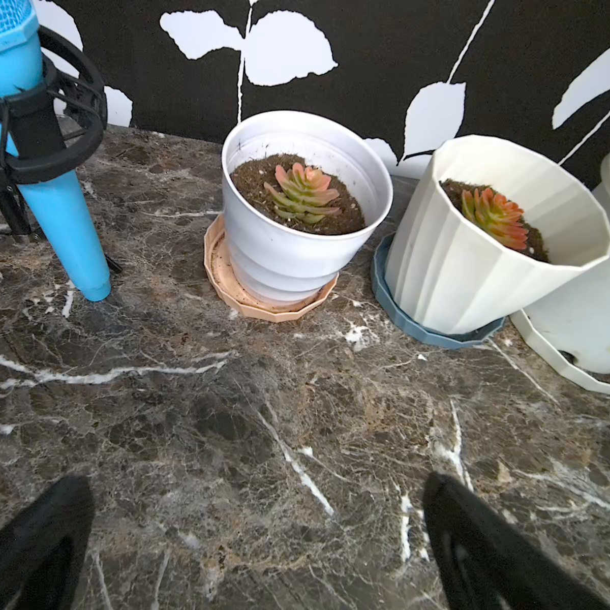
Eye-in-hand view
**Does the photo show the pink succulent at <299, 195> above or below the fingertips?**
above

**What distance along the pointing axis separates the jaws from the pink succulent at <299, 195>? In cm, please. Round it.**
21 centimetres

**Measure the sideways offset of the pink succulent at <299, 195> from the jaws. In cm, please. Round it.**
3 centimetres to the right

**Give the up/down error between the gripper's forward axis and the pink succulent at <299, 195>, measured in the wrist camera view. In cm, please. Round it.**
3 centimetres up

